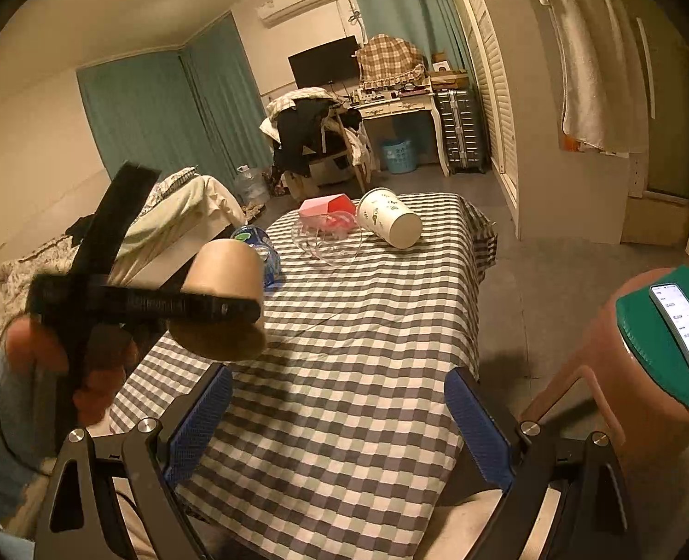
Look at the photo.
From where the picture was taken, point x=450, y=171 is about 2160 mm away.
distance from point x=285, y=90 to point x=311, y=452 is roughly 3295 mm
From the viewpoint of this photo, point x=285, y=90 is 2559 mm away.
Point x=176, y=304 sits 146 mm from the camera.
